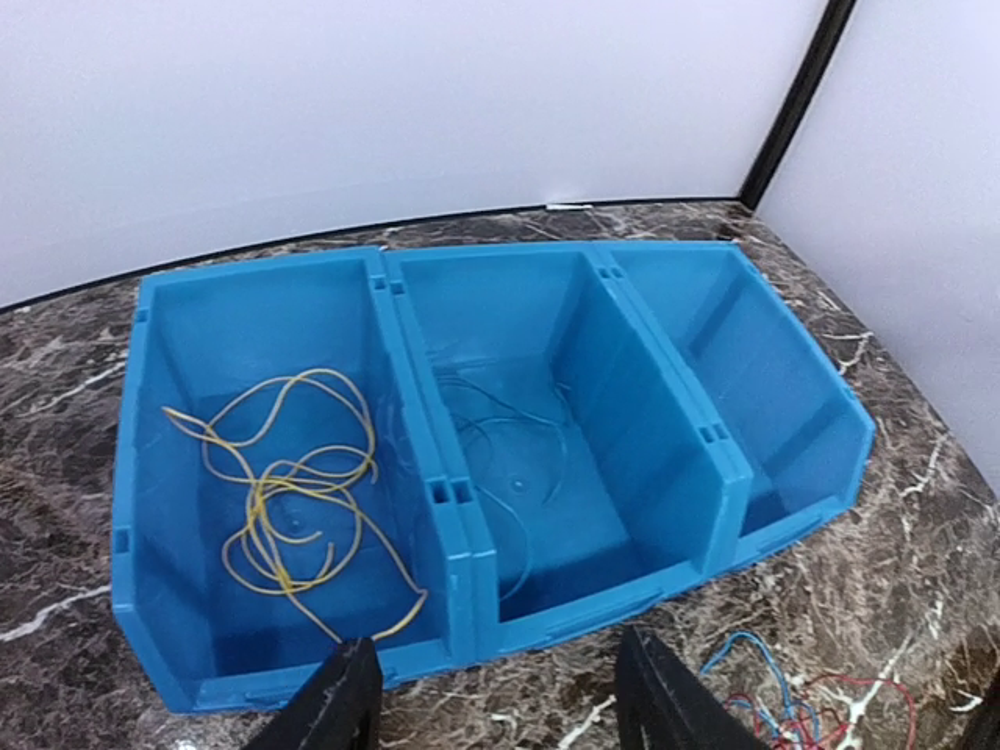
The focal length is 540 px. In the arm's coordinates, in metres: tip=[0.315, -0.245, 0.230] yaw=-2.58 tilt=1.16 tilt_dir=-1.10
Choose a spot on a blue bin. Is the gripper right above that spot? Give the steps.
Blue bin: at (803, 430)
Going straight down, the gripper lands at: (417, 732)
Gap right in the image ≈ 0.277 m
Gap up in the image ≈ 0.192 m
Image right, in the arm's axes = (cos(yaw), sin(yaw)) = (cos(-2.58), sin(-2.58)) = (-0.846, -0.533)
Image up, in the arm's axes = (-sin(yaw), cos(yaw)) = (0.533, -0.846)
Move = gap right * image right + gap up * image up = 0.277 * (-0.846, -0.533) + 0.192 * (0.533, -0.846) = (-0.132, -0.310) m
New position = tip + move = (0.315, -0.245) + (-0.132, -0.310) = (0.183, -0.555) m
Distance to move = sqrt((-0.132)^2 + (-0.310)^2) = 0.337 m
Lined up (within 0.02 m)? 0.337 >= 0.02, so no
